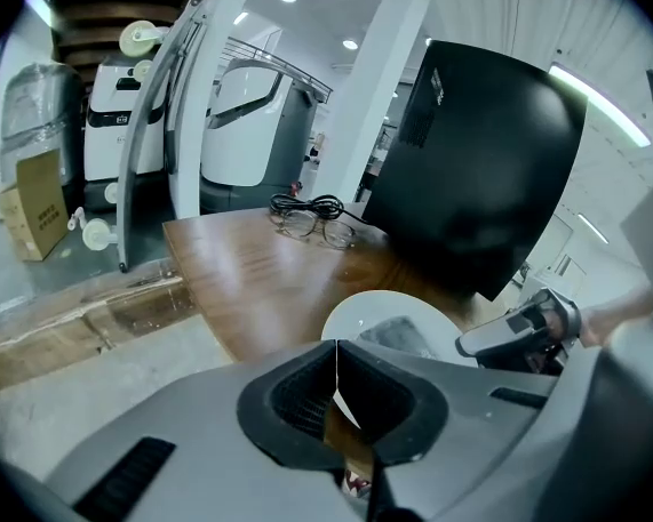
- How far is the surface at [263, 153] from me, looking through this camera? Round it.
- Looks like 120 cm.
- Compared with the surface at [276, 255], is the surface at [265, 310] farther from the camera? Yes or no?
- no
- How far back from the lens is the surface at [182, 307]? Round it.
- Depth: 15 cm.
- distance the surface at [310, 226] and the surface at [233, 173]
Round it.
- approx 118 cm
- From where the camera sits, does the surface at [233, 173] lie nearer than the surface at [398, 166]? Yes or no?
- no
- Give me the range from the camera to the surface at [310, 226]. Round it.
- Estimated at 40 cm.
